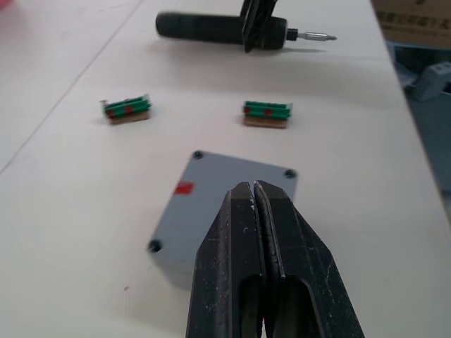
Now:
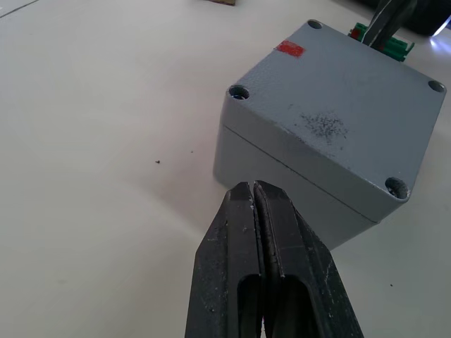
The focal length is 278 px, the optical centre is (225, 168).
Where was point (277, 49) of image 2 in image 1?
[175, 193]
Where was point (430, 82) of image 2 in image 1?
[286, 172]
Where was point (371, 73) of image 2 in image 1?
hidden
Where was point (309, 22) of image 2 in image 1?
[195, 154]
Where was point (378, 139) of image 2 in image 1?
hidden
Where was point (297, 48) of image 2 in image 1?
[188, 185]
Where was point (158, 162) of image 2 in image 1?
[127, 289]
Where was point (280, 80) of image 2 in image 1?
[181, 221]
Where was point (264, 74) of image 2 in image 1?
[170, 221]
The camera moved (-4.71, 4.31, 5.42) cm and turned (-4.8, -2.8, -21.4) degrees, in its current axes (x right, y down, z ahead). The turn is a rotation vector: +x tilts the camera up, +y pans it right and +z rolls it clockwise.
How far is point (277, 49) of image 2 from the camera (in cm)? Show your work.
In image 1: (175, 193)
Lens distortion: small
Without the rotation = (175, 193) rotated by (4.8, 2.8, 21.4) degrees = (187, 153)
Disparity in y = 153 − 49 = 104 px
Pixels from centre = 153 − 168 = -15 px
Depth = (focal length × move down − pixels from centre × move ahead) ÷ disparity = (278 × 4.31 − (-15) × 5.42) ÷ 104 = (1198.18 − (-81.3)) ÷ 104 = 1279.48 ÷ 104 = 12.3 cm
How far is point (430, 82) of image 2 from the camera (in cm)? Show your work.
In image 1: (286, 172)
Lens distortion: small
Without the rotation = (286, 172) rotated by (4.8, 2.8, 21.4) degrees = (299, 174)
Disparity in x = 299 − 430 = -131 px
Pixels from centre = 299 − 225 = 74 px
Depth = (focal length × move right − pixels from centre × move ahead) ÷ disparity = (278 × (-4.71) − 74 × 5.42) ÷ (-131) = (-1309.38 − 401.08) ÷ (-131) = -1710.46 ÷ (-131) = 13.1 cm
